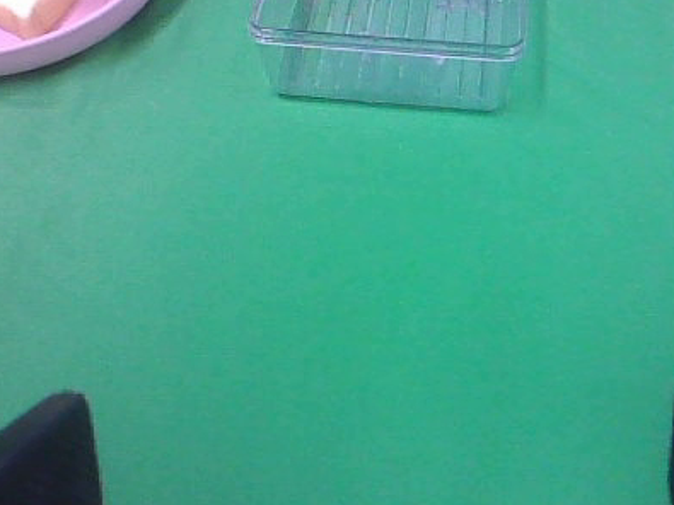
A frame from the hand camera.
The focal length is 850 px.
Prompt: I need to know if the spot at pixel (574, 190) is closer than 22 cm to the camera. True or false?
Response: False

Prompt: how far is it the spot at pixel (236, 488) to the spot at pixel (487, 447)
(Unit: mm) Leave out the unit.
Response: 100

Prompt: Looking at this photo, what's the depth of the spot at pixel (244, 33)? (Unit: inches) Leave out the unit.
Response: 18.6

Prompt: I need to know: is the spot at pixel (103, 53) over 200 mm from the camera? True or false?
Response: True

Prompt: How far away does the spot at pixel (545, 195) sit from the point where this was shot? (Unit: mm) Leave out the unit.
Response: 404

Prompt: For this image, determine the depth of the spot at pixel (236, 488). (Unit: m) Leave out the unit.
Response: 0.338

